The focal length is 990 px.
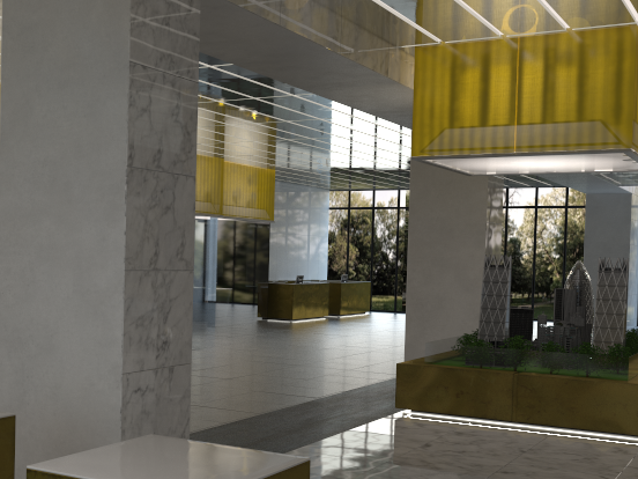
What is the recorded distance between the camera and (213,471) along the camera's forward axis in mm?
6252

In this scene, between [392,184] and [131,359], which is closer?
[131,359]

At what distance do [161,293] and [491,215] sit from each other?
13.6 m

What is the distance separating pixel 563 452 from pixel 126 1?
8.69 m

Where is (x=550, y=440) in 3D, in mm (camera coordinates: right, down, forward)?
(3197, 2896, 15302)

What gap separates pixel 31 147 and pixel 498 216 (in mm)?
14846

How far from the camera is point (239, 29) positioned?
1263 centimetres

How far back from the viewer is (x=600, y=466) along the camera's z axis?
13521mm

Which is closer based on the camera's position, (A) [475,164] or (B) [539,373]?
(B) [539,373]

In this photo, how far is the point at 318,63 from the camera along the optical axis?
14930 millimetres

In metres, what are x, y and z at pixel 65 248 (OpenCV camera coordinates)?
(-2.50, 0.08, 9.62)

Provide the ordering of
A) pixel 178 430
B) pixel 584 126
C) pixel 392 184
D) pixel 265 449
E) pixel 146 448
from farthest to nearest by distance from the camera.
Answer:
1. pixel 392 184
2. pixel 584 126
3. pixel 265 449
4. pixel 178 430
5. pixel 146 448

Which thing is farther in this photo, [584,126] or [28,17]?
[584,126]

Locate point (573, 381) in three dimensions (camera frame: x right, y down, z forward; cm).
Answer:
(364, 212, 1595)

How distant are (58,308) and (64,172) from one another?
1365mm

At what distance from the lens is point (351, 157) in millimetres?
34411

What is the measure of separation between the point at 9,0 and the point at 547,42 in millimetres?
8711

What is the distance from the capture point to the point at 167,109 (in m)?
10.0

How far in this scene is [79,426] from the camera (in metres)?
9.50

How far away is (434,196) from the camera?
22548 mm

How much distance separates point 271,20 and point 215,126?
14013 millimetres

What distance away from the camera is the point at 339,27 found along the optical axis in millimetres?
14318

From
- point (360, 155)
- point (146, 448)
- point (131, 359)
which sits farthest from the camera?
point (360, 155)
